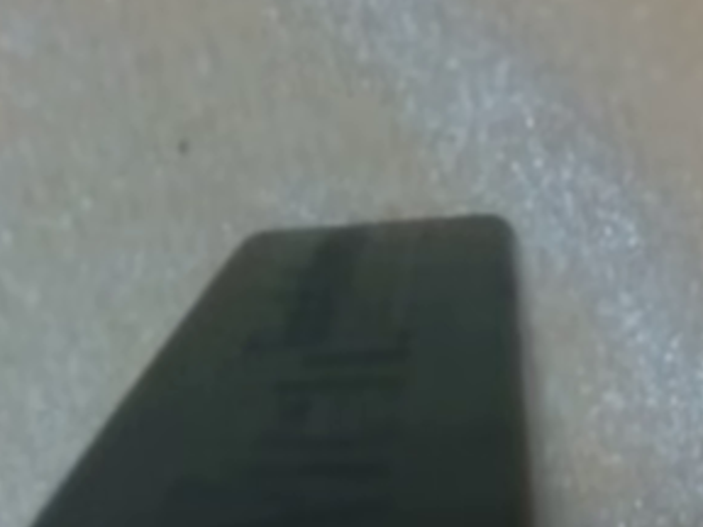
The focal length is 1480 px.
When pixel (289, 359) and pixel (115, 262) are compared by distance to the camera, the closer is pixel (289, 359).
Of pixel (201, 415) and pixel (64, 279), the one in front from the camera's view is pixel (201, 415).
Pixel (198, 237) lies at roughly 17.5 cm from the camera.
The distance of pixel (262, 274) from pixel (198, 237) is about 2.3 cm.
